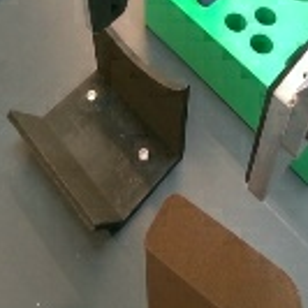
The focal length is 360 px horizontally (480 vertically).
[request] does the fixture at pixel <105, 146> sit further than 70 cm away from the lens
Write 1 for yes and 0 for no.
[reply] 0
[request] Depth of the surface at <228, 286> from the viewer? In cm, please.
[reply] 13.7 cm
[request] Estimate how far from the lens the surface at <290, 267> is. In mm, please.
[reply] 299 mm
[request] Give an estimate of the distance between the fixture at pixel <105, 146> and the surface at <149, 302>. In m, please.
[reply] 0.174 m
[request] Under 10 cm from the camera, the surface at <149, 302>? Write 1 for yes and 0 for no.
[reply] 0
